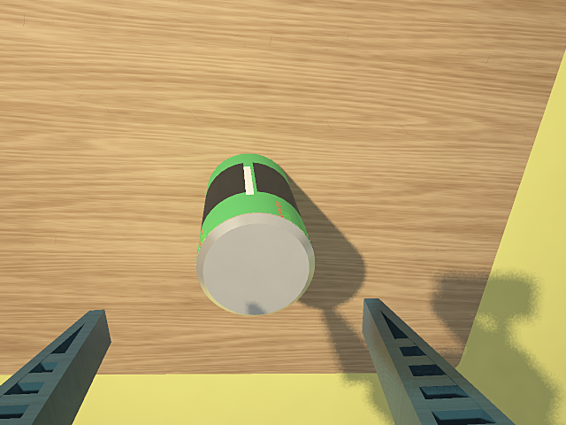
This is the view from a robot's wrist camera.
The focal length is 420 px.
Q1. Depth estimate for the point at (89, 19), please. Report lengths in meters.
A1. Around 0.275 meters.

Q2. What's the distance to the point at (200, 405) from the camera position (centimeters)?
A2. Depth: 42.8 centimeters.

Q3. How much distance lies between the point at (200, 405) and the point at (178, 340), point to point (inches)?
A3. Close to 3.5 inches.

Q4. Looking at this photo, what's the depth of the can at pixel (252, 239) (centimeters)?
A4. Depth: 21.8 centimeters.

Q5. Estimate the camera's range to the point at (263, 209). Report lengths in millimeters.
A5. Approximately 222 millimeters.

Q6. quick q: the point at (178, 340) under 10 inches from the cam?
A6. No.

